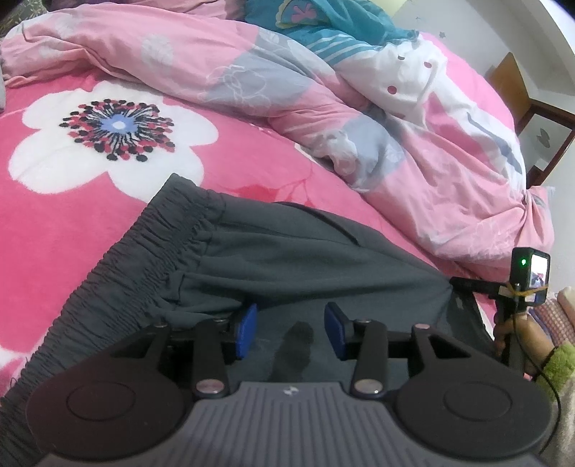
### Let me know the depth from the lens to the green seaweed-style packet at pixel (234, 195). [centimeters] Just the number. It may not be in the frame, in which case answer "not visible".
not visible

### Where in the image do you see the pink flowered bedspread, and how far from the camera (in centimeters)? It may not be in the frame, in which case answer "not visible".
(72, 216), 12.5 centimetres

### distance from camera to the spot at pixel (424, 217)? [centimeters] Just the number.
41.3

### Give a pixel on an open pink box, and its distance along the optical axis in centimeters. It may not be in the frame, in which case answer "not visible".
not visible

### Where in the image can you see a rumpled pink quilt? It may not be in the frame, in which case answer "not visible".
(413, 126)

